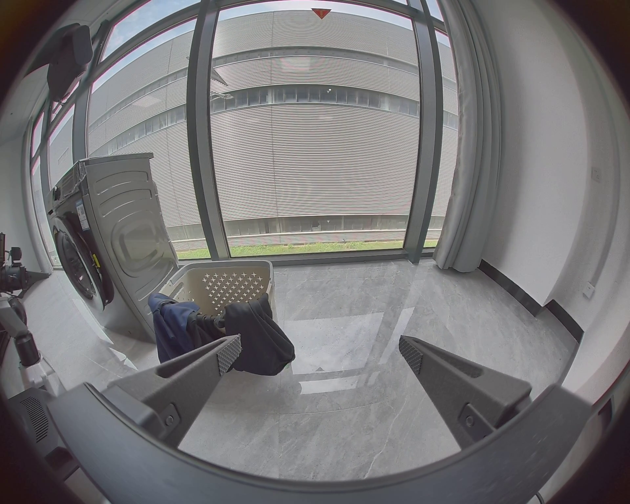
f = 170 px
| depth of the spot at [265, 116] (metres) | 0.846 |
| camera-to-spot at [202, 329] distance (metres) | 0.383 |
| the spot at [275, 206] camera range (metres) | 1.123 |
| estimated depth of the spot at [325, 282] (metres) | 1.068 |
